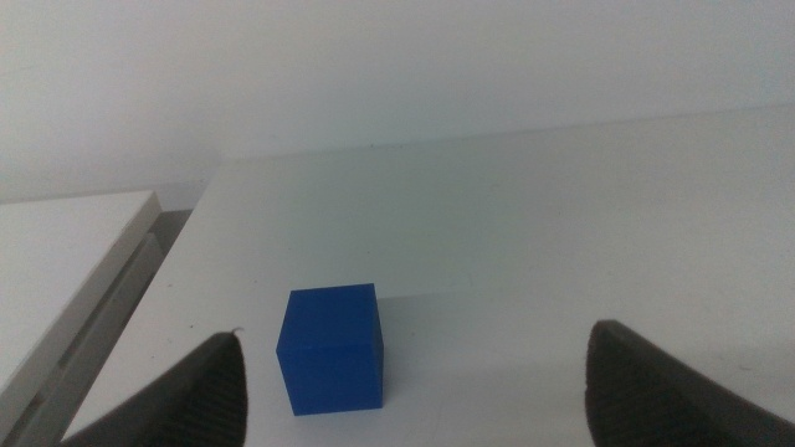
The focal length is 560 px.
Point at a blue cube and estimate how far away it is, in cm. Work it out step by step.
Position in the image: (332, 348)
Endpoints: (324, 288), (335, 411)
Apparent size = sqrt((335 - 324)^2 + (411 - 288)^2) = 123 px
Real size: about 6.7 cm
Depth = focal length * real size / apparent size = 560 * 6.7 / 123 = 30.5 cm
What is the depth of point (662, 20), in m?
0.557
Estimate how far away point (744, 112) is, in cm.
60.3
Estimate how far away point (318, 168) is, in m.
0.596
